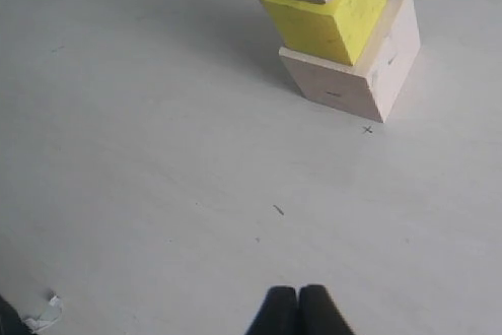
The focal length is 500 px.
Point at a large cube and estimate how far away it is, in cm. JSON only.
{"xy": [370, 67], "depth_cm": 37.1}
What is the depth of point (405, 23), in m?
0.40
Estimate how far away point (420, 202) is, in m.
0.41
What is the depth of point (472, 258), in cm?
37.9
